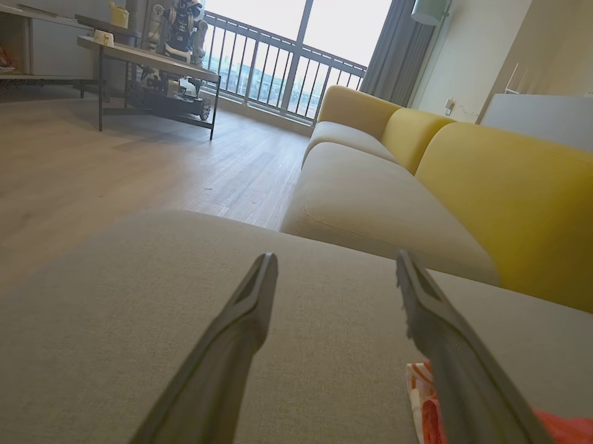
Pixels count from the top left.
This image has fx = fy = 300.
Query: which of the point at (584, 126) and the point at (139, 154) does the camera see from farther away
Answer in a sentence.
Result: The more distant is the point at (139, 154).
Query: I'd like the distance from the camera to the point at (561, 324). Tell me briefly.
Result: 0.44 meters, roughly.
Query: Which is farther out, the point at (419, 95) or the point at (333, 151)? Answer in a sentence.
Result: The point at (419, 95) is more distant.
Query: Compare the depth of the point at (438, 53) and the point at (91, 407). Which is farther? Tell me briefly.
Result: Looks like the point at (438, 53).
